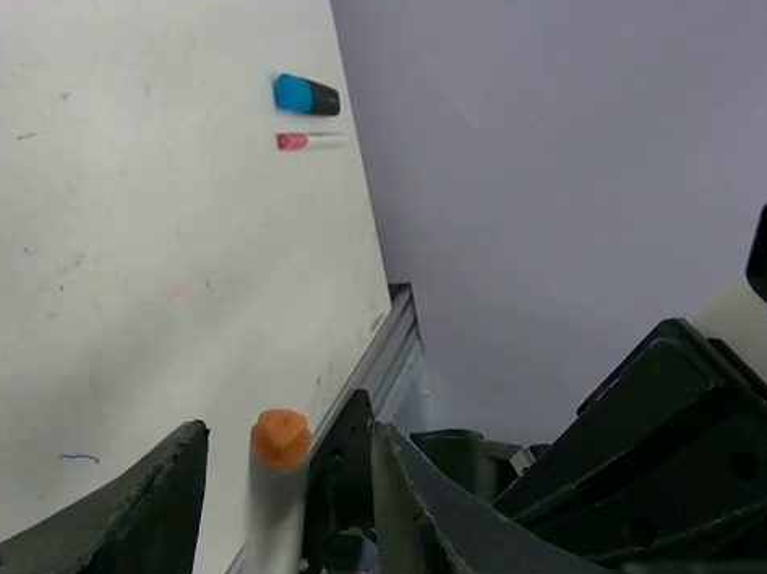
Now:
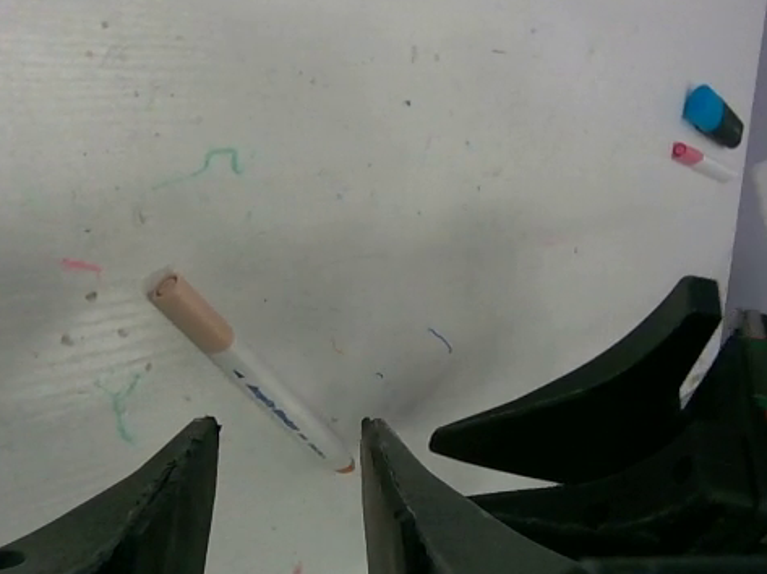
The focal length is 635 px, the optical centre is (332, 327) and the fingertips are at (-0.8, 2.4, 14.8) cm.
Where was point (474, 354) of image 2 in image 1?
[129, 446]
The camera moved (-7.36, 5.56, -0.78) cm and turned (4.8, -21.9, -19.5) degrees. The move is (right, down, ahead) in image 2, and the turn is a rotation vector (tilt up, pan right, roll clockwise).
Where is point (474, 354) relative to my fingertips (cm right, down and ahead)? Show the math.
In image 1: (129, 446)
Lens distortion: small
Corrected for the turn = (129, 446) rotated by (-4.8, 21.9, 19.5) degrees = (337, 461)
Disparity in x = 337 - 474 = -137 px
Pixels from centre = 337 - 332 = 5 px
Depth = (focal length * move right - pixels from centre * move ahead) / disparity = (635 * (-7.36) - 5 * (-0.78)) / (-137) = (-4673.6 - (-3.9)) / (-137) = -4669.7 / (-137) = 34.1 cm
Right of the camera = (x - centre x) * depth / focal length = (474 - 332) * 34.1 / 635 = 7.6 cm
Down from the camera = (y - centre y) * depth / focal length = (354 - 327) * 34.1 / 635 = 1.4 cm
From the fingertips = (right, down, depth) - fingertips = (7.6, 1.4, 34.1) - (-0.8, 2.4, 14.8) = (8.4, -1.0, 19.3) cm
Between the fingers? no
